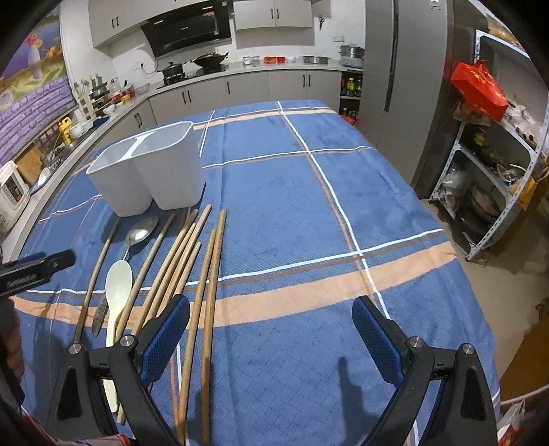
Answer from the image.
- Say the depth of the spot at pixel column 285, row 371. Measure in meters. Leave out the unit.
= 0.141
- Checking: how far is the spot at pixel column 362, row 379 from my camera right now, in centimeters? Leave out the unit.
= 12.8
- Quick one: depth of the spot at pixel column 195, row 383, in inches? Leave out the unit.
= 5.3
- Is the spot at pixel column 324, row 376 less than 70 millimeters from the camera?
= No.
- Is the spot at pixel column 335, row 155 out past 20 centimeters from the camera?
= Yes.
